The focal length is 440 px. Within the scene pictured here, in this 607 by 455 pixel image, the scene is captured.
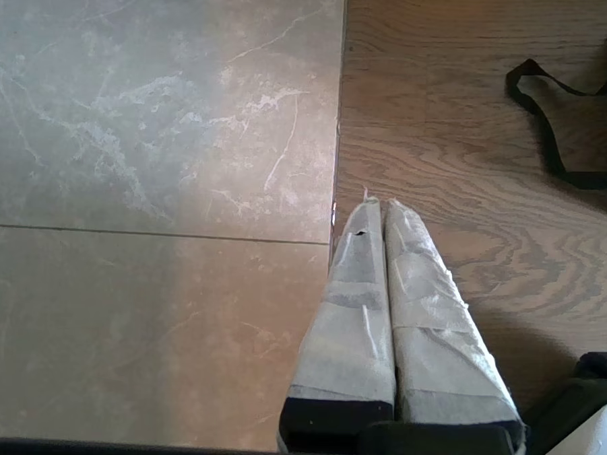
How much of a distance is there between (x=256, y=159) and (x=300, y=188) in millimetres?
76

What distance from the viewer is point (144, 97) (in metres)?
0.661

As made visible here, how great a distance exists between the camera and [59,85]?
2.220 feet

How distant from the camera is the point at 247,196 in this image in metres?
0.624

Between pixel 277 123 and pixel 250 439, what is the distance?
438 millimetres

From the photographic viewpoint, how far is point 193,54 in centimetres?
66.4

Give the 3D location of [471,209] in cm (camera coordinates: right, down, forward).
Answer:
(24.2, -2.4, 58.6)

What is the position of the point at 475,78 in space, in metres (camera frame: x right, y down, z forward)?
(0.255, -0.217, 0.607)

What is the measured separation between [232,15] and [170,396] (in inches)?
21.92

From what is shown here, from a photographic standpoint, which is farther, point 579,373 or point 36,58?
point 36,58

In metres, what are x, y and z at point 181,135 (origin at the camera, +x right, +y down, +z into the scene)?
(-0.171, -0.132, 0.647)

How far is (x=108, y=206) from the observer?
641mm

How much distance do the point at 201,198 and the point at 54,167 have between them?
0.735ft

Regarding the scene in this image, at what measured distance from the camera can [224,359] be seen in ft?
1.937

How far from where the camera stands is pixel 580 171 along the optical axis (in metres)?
0.573

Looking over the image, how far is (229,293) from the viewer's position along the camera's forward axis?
60.5cm

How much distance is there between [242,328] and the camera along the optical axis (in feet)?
1.952

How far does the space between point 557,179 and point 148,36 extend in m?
0.638

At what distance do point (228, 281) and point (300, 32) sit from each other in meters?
0.382
